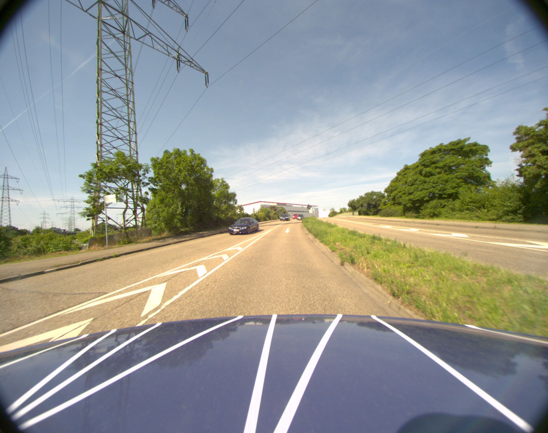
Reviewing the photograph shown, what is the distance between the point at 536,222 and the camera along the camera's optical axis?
45.7ft

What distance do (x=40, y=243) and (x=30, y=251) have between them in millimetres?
1385

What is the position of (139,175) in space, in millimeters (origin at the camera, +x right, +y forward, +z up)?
(-9823, 13917, 3134)

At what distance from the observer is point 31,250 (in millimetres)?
16846

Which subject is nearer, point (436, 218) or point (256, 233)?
point (256, 233)

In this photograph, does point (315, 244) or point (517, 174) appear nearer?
point (315, 244)

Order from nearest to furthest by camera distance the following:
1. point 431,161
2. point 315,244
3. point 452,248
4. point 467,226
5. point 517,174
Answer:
1. point 452,248
2. point 315,244
3. point 467,226
4. point 517,174
5. point 431,161

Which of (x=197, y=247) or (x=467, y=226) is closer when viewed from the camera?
(x=197, y=247)

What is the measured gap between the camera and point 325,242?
9044 millimetres

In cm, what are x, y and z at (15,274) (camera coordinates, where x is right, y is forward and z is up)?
(-943, 698, -203)

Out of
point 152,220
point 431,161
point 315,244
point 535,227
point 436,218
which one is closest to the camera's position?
point 315,244

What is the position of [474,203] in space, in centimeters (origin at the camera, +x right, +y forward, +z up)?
(1808, 1743, 139)

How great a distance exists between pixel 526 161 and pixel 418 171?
644 inches

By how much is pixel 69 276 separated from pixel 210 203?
13.5 m

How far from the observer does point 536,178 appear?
39.9 ft

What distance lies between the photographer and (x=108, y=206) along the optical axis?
13.3 meters

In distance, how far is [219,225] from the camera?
2423 cm

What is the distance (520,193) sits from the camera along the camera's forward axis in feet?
46.5

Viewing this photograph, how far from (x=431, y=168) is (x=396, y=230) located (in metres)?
18.7

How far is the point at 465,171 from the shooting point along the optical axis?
23.1 meters

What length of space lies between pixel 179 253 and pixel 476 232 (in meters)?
16.6

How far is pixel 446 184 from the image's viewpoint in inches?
939

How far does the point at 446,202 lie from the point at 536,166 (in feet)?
42.3
